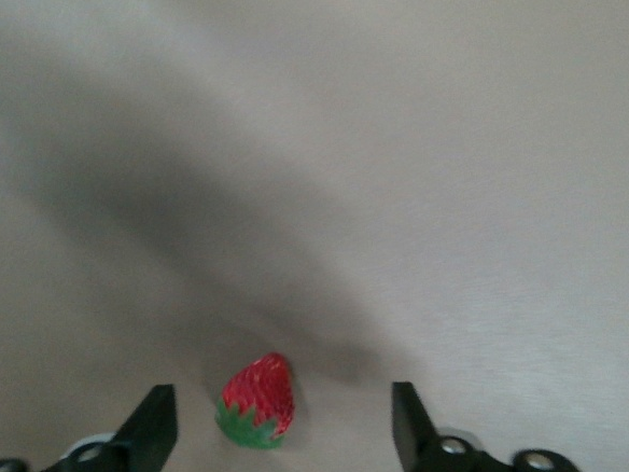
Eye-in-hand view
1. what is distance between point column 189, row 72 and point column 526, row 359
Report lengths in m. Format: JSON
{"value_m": 0.19}
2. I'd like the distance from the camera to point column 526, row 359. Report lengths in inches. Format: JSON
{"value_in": 7}
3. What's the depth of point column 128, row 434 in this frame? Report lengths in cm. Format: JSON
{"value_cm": 12}
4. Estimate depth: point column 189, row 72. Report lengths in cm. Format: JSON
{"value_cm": 19}
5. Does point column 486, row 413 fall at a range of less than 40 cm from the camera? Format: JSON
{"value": true}
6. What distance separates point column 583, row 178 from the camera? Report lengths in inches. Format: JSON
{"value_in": 7}
